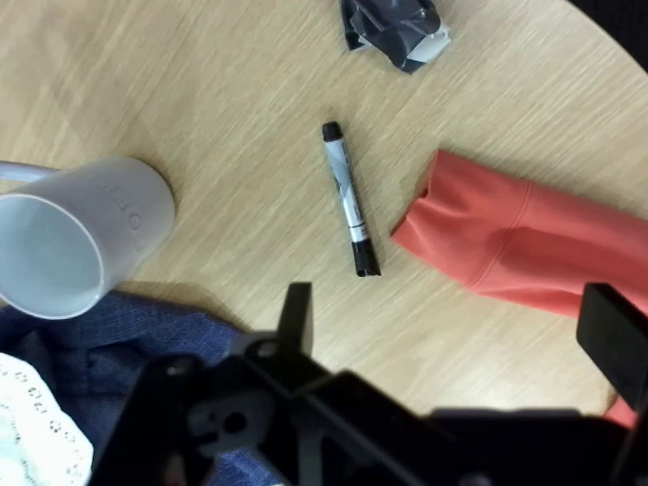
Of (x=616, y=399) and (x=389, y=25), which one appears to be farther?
(x=616, y=399)

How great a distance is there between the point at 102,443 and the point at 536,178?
0.46 m

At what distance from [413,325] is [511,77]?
8.92 inches

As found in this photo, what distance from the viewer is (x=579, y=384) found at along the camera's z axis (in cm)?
45.3

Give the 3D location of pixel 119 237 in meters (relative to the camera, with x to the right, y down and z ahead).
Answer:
(-0.137, -0.004, 0.341)

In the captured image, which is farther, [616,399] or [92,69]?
[616,399]

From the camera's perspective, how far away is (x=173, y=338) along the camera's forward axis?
474 mm

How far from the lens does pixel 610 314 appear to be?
0.14 metres

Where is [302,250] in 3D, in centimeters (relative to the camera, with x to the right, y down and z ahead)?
(-1.8, 0.6, 43.7)

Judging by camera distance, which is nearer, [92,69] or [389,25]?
[389,25]

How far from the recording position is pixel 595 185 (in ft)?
1.25

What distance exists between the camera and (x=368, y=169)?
1.314 feet

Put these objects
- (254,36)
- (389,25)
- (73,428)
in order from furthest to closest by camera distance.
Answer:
1. (73,428)
2. (254,36)
3. (389,25)

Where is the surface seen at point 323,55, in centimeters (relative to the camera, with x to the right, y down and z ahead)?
(0.0, -14.1, 37.2)

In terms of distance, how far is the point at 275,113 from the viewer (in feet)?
1.29

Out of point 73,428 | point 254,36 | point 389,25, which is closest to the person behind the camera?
point 389,25

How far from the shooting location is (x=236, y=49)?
37.9 cm

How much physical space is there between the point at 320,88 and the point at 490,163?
145mm

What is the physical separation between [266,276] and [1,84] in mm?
262

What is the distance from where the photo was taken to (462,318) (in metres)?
0.44

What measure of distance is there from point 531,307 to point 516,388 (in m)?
0.10

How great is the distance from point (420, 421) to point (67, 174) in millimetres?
332

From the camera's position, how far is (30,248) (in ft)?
1.19
